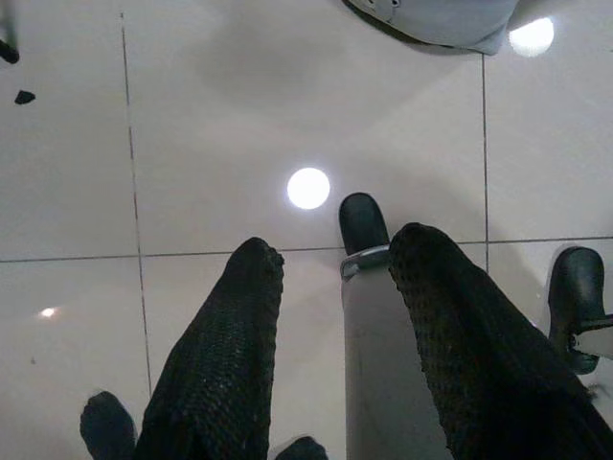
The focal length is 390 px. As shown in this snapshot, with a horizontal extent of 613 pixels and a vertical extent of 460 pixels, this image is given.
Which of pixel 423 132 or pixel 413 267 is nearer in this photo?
pixel 413 267

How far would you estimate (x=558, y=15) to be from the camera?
60.9 cm

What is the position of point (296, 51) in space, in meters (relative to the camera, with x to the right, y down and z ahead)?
(-0.022, -0.281, 0.616)

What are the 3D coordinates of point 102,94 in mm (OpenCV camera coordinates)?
(-342, -221, 638)

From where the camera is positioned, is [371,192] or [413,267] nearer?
[413,267]

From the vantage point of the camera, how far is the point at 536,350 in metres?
0.062

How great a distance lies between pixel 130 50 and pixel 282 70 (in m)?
0.250

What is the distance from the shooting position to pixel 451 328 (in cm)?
6.9

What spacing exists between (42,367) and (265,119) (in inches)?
22.69

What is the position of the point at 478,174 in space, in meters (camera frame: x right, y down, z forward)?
(0.272, -0.087, 0.630)

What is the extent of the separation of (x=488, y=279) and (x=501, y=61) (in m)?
0.660

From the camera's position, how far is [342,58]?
24.25 inches

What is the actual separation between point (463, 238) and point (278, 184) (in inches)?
12.30

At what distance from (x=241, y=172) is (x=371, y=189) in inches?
8.41

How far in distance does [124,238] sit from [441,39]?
0.609m

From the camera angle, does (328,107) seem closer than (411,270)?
No

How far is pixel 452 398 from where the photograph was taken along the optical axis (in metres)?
0.067

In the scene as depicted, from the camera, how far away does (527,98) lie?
62.3 centimetres

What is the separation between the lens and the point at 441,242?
0.282 feet

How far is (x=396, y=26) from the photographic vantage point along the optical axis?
1.949 feet

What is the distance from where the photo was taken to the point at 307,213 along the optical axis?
25.36 inches
